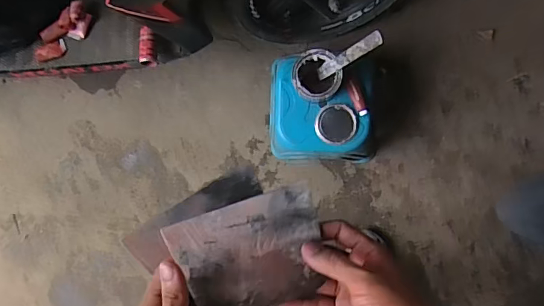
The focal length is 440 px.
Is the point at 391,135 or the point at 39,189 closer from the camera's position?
the point at 391,135

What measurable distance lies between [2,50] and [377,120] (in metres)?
0.93

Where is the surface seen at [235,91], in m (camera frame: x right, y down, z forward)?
(-0.106, -0.179, 1.284)

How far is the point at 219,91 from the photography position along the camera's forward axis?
1.29 meters

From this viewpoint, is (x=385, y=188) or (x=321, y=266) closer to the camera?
(x=321, y=266)

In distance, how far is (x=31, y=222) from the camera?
137.3 centimetres

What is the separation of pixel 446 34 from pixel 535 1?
8.68 inches

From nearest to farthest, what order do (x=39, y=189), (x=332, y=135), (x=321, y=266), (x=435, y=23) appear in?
1. (x=321, y=266)
2. (x=332, y=135)
3. (x=435, y=23)
4. (x=39, y=189)

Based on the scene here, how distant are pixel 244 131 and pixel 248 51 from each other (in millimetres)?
232

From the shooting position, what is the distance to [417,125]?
4.040 feet

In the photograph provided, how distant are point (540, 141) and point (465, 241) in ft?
1.09

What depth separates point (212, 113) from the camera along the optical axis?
129.2 cm

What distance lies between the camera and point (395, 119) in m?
1.23

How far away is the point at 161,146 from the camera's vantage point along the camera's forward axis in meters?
1.31

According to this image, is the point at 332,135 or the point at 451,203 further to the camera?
the point at 451,203

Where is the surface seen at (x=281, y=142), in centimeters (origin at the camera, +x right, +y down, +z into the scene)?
(2.4, -2.5, 106.8)

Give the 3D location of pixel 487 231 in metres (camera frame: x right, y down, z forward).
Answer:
(0.602, 0.220, 1.238)

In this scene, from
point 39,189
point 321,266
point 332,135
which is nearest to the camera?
point 321,266

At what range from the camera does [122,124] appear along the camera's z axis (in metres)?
1.32

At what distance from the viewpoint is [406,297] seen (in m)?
1.29

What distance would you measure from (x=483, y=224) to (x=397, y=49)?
544mm

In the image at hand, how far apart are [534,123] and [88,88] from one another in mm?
1253

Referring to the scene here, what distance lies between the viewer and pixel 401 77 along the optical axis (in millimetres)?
1217
